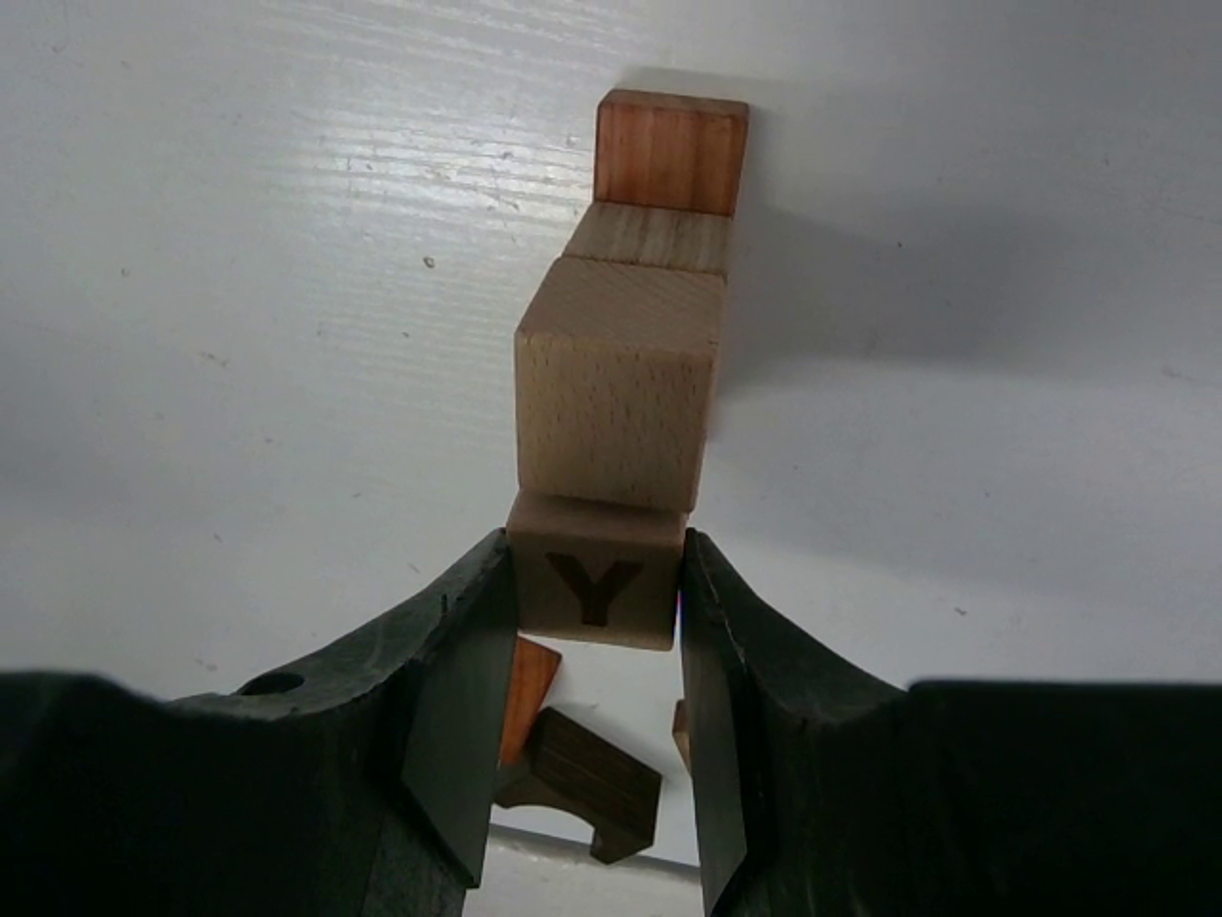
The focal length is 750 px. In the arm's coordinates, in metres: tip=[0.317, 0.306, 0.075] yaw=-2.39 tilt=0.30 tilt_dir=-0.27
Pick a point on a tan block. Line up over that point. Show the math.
Tan block: at (596, 564)
Going straight down, the gripper lands at: (599, 547)
Gap right in the picture ≈ 0.003 m
Gap up in the picture ≈ 0.011 m (measured in the arm's xy plane; from this camera angle, the point appears below the landing spot)
Picture right, in the arm's axes = (cos(yaw), sin(yaw)) = (cos(-2.39), sin(-2.39)) = (-0.731, -0.683)
Picture up, in the arm's axes = (-sin(yaw), cos(yaw)) = (0.683, -0.731)
Move = gap right * picture right + gap up * picture up = 0.003 * (-0.731, -0.683) + 0.011 * (0.683, -0.731) = (0.005, -0.010) m
Goal = tip + move = (0.317, 0.306) + (0.005, -0.010) = (0.322, 0.296) m
Distance to move = sqrt(0.005^2 + (-0.010)^2) = 0.011 m
Lined up before moving (within 0.02 m)? 0.011 < 0.02, so yes
